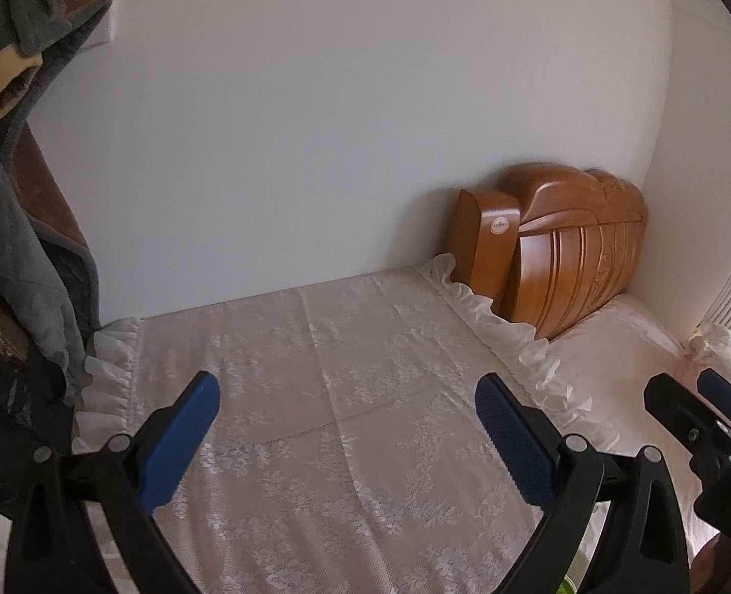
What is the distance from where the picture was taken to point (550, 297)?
0.790m

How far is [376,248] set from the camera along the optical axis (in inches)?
25.03

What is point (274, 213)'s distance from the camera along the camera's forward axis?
1.657 ft

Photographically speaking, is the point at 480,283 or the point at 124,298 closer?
the point at 124,298

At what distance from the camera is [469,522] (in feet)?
0.957

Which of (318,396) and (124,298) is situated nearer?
(318,396)

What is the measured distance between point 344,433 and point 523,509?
262 mm

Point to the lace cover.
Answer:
(332, 420)

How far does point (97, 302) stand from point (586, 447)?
0.613 m

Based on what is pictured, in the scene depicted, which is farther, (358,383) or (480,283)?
(480,283)

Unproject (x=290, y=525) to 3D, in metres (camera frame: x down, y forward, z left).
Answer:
(0.252, 0.276, 0.078)

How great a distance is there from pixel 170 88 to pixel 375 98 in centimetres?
33.1

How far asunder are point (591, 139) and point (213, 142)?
1072mm

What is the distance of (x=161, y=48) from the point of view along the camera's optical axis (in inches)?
10.73

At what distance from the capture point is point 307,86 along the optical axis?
407mm

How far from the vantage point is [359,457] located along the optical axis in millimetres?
354

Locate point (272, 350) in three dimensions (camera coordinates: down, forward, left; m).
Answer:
(0.083, 0.472, 0.144)

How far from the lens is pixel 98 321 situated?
0.422 metres
